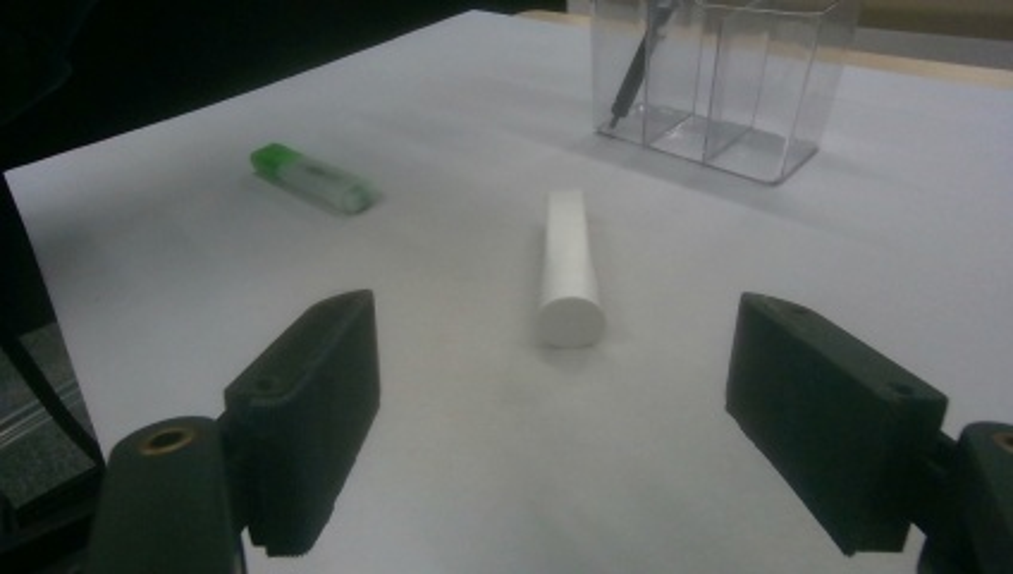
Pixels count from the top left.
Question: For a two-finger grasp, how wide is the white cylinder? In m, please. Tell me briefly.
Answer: Somewhere near 0.02 m.

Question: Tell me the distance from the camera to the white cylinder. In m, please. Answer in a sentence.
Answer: It's 0.20 m away.

